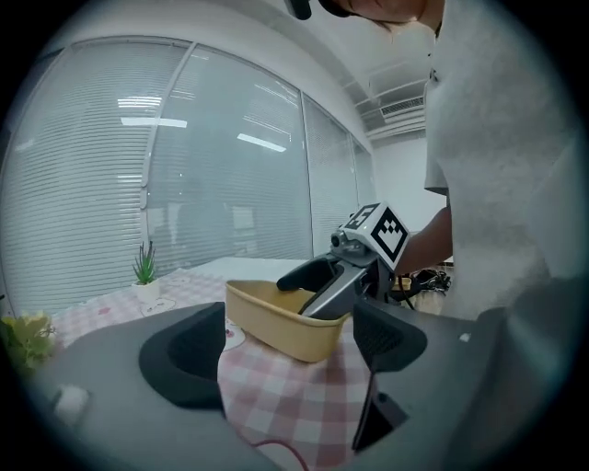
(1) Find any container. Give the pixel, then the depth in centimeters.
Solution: (275,323), 12.3 centimetres
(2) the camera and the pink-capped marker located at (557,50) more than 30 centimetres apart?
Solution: Can't see any pink-capped marker.
